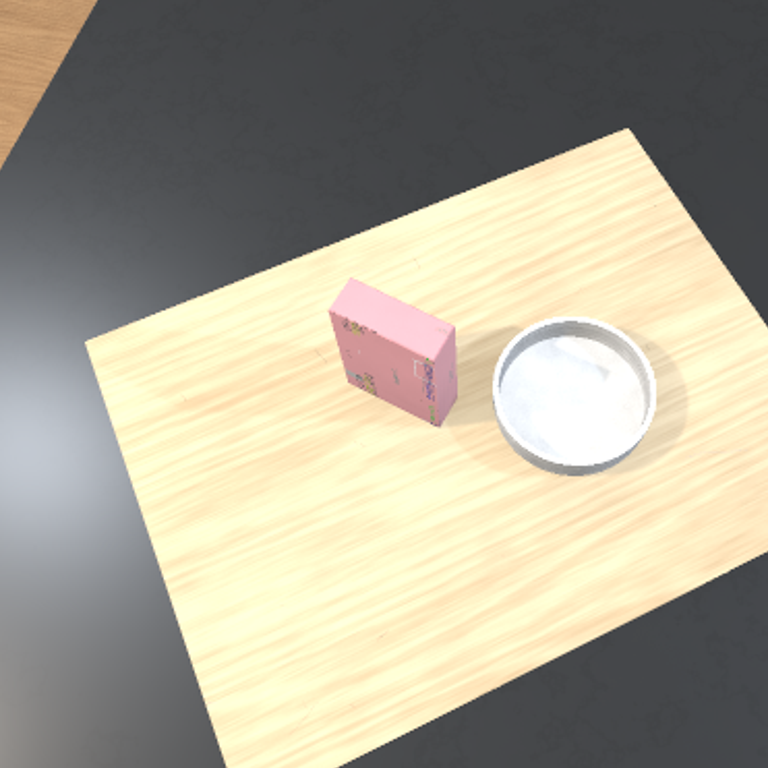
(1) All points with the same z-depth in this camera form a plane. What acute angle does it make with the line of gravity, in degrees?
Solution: 65 deg.
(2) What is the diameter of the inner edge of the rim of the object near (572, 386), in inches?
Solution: 4 inches.
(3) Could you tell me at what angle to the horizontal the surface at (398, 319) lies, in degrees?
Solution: 0 deg.
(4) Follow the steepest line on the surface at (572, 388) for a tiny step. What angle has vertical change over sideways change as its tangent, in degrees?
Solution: 0 deg.
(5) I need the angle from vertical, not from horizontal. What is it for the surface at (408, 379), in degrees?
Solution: 0 deg.
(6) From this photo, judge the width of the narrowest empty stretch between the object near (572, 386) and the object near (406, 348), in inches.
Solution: 1 inch.
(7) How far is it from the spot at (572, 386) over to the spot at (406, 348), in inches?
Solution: 6 inches.
